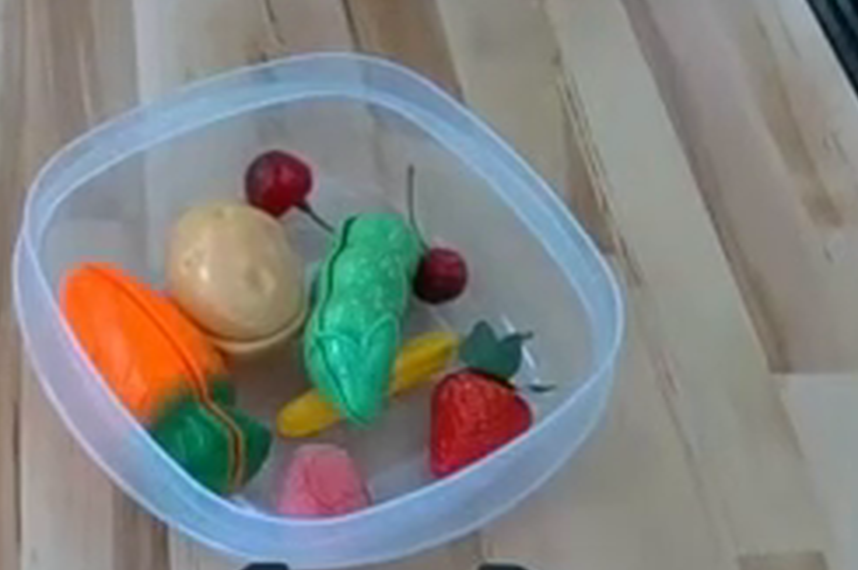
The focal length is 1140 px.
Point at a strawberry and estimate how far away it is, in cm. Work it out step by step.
Pixel: (481, 414)
Endpoints: (432, 400), (527, 400)
Span in pixels = 527 - 432 = 95 px
Real span ~ 3.0 cm
Distance = focal length * real span / span in pixels = 1140 * 3.0 / 95 = 36.0 cm
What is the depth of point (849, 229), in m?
0.47
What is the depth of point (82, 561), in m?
0.34
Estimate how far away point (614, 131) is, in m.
0.48
